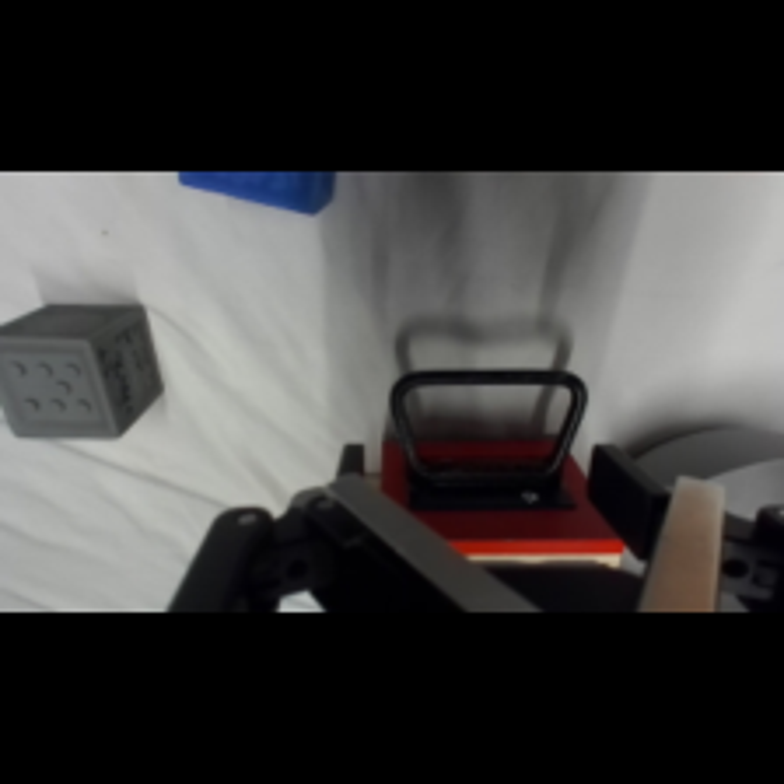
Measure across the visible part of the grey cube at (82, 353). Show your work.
Physical size ≈ 7.0 cm
Edges: (82, 306), (82, 435)
Size in pixels = 435 − 306 = 129 px
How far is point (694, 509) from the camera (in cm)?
9.8
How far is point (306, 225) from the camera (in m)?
0.218
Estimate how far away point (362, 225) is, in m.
0.217
